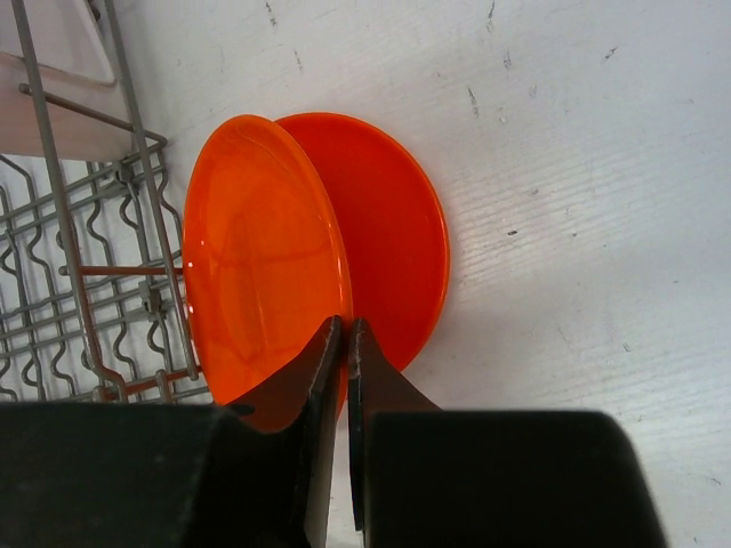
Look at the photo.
In the actual world, the spot at column 380, row 340 is how far from the spot at column 58, row 85 in cm? Digits only.
Answer:
20.1
What's the distance from my viewpoint to the spot at column 58, row 85 in cm? Digits only.
Answer:
21.4
depth of the spot at column 644, row 399
(Unit: cm) Digits only.
Answer:
20.3
Find the distance between the spot at column 110, row 94 and the camera. (Unit: cm) Digits only.
Answer:
24.8
